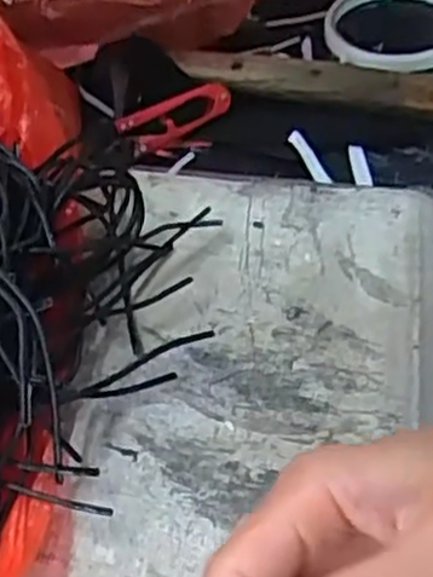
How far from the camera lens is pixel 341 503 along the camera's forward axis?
0.223m

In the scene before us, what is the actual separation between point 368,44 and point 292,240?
19.0cm

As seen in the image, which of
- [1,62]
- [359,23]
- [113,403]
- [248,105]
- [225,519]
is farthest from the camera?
[359,23]

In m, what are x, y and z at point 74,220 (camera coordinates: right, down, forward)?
(-0.067, -0.031, 0.399)

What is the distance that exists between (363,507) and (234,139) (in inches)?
11.81

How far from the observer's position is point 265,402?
34.1 centimetres

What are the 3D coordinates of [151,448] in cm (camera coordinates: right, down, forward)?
(-2.5, 6.3, 32.8)

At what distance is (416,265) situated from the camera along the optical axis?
393 mm

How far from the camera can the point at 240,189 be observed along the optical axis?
1.390 feet

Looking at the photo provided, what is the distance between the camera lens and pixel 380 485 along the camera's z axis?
221 mm

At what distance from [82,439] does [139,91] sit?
243 millimetres

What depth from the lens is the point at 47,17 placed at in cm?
46.9

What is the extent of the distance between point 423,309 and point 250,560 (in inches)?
7.36

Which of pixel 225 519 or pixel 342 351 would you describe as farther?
pixel 342 351

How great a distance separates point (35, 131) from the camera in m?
0.398

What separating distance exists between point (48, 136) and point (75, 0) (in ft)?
0.328

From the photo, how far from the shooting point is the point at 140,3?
1.517 feet

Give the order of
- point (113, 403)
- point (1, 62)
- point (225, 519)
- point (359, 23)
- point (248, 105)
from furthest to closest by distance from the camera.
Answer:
point (359, 23) → point (248, 105) → point (1, 62) → point (113, 403) → point (225, 519)

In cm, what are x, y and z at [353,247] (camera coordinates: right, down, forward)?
(6.2, -1.8, 39.9)

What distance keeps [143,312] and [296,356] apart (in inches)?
2.68

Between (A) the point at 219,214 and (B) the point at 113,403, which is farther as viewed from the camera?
(A) the point at 219,214

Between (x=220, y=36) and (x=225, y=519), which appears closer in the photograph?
(x=225, y=519)

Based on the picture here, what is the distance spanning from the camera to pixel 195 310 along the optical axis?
0.375m
